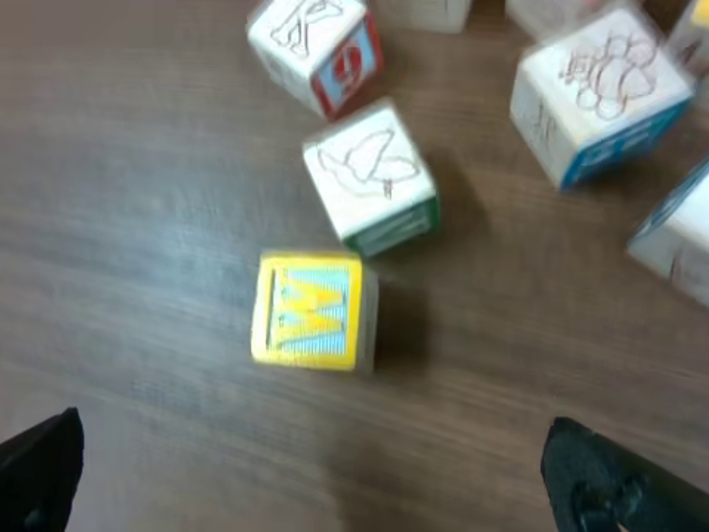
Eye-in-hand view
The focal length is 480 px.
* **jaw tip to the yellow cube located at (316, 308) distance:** 4.3 centimeters
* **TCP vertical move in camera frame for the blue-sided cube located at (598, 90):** up
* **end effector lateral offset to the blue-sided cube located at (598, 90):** 7.3 centimeters to the right
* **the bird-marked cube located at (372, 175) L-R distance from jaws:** 1.7 centimeters to the right
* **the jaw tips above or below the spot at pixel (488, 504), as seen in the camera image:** above
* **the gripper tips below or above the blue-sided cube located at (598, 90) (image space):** below
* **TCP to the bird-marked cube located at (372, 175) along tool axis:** 6.2 centimeters
